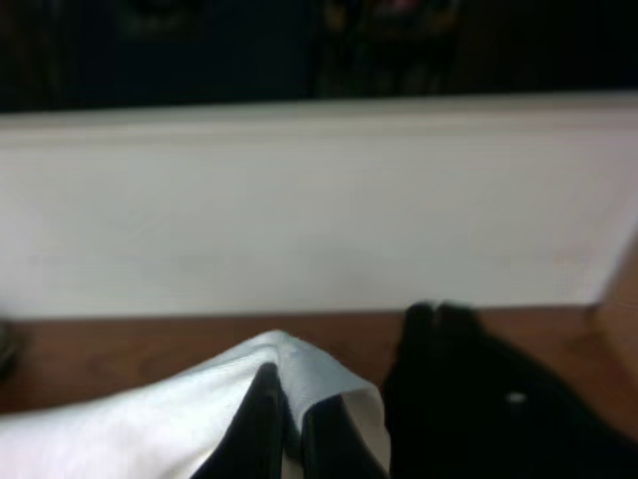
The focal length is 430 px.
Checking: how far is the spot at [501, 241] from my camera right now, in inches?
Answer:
28.5
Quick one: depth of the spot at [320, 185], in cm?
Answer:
63.9
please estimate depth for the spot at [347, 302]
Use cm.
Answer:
79.9
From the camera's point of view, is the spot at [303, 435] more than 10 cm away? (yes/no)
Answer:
no
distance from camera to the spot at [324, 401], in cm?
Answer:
7.3
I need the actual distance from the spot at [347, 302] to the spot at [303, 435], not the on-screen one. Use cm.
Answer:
74.2
